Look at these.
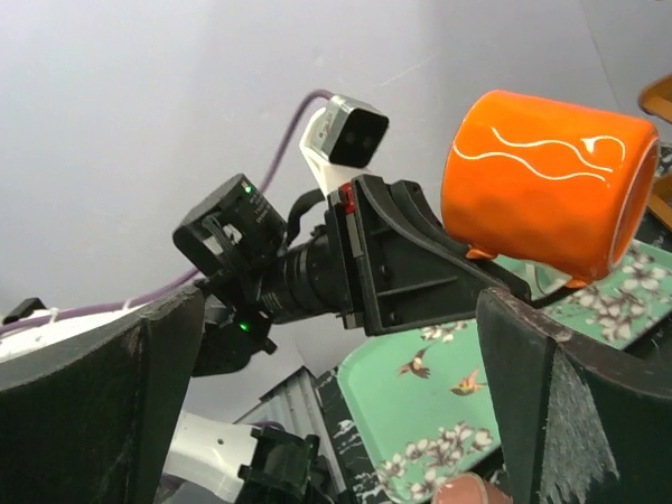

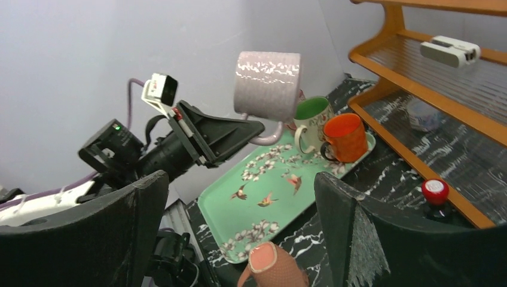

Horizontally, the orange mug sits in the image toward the right.
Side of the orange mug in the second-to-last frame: right.
